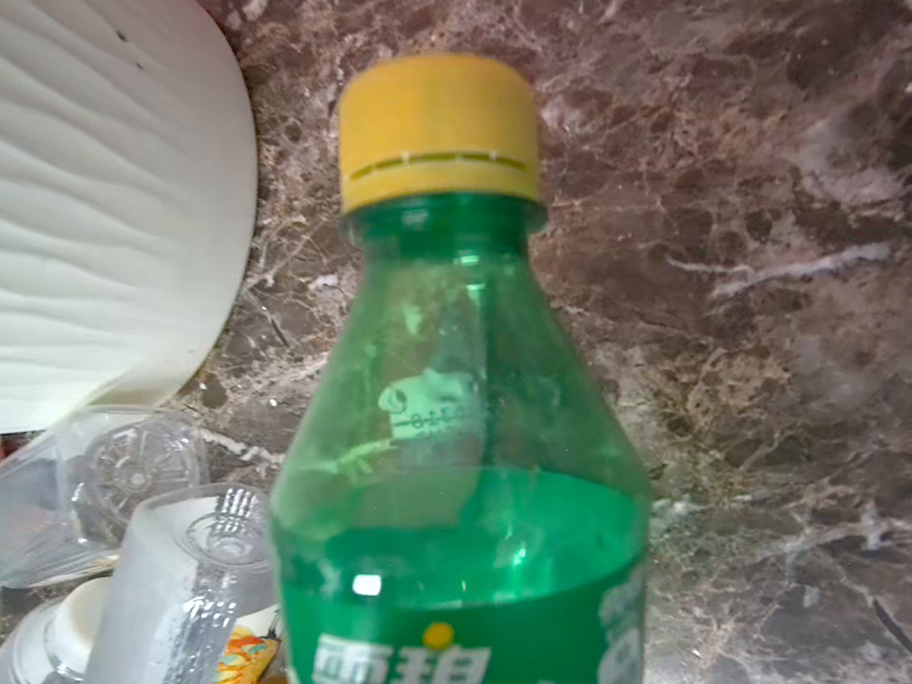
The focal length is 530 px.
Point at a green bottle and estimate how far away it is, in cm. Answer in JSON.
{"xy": [488, 678], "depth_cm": 5.9}
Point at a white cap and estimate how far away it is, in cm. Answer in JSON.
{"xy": [80, 612], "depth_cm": 23.6}
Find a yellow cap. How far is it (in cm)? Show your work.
Pixel: (437, 115)
Edge pixels: (339, 135), (535, 125)
Size in pixels = √((535 − 339)² + (135 − 125)²) = 196 px
Actual size ≈ 2.8 cm
Depth = focal length × actual size / size in pixels = 530 × 2.8 / 196 = 7.6 cm
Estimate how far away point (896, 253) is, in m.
0.155
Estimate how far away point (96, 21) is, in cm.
17.9
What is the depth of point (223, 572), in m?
0.186
